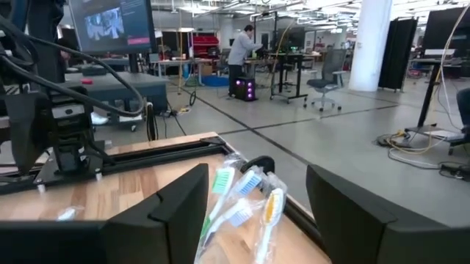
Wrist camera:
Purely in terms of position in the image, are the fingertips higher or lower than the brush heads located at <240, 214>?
higher
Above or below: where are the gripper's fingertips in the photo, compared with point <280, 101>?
below
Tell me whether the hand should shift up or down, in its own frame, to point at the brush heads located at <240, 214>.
down
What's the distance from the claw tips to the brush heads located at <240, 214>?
0.106 metres
